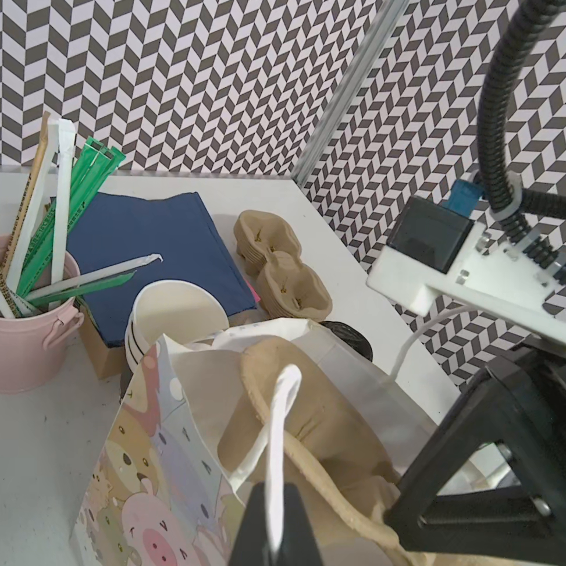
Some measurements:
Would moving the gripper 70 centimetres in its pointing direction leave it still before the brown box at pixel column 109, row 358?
No
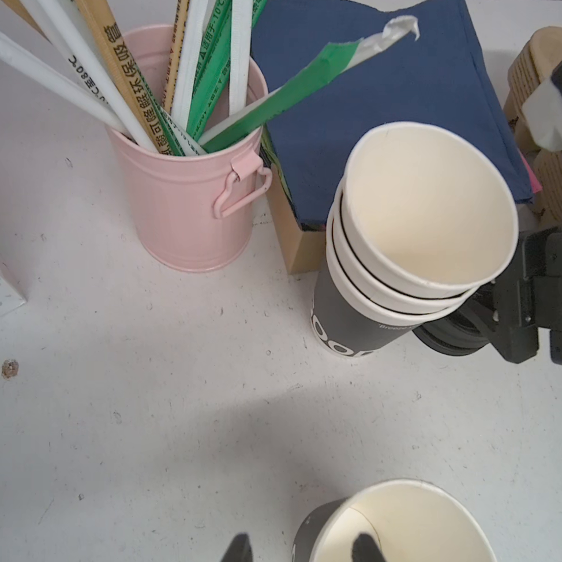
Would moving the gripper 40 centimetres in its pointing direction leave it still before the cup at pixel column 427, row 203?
No
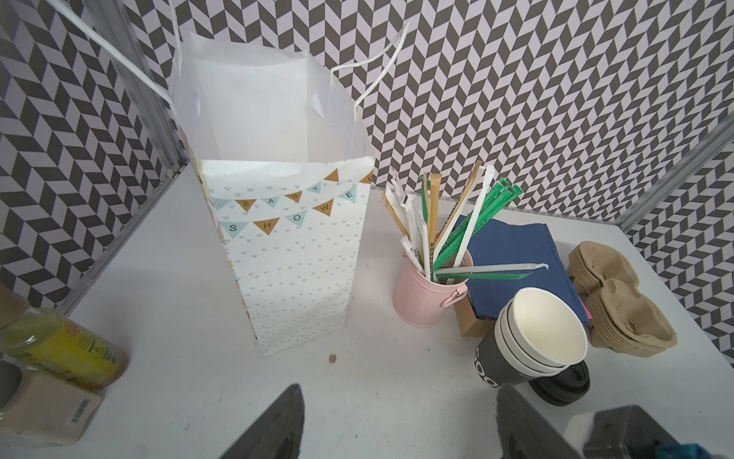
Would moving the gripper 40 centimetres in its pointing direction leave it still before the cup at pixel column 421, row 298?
No
